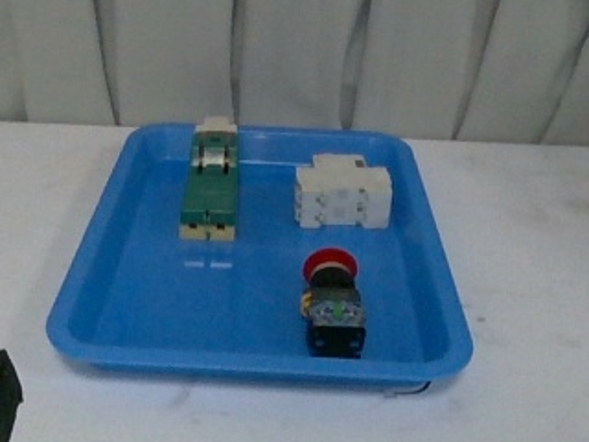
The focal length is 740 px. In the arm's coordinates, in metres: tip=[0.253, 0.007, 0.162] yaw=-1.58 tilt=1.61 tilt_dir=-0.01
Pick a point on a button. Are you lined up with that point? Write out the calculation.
Button: at (335, 302)
Spot straight below the gripper: below the image
Offset right in the image: about 0.060 m
Offset up in the image: about 0.309 m
Image right, in the arm's axes = (cos(yaw), sin(yaw)) = (cos(-1.58), sin(-1.58)) = (-0.009, -1.000)
Image up, in the arm's axes = (-sin(yaw), cos(yaw)) = (1.000, -0.009)
Move = offset right * image right + offset up * image up = 0.060 * (-0.009, -1.000) + 0.309 * (1.000, -0.009) = (0.308, -0.063) m
Target = tip + move = (0.253, 0.007) + (0.308, -0.063) = (0.561, -0.056) m
Length of the move = sqrt(0.308^2 + (-0.063)^2) = 0.314 m
Lined up (within 0.02 m)? 0.314 >= 0.02, so no
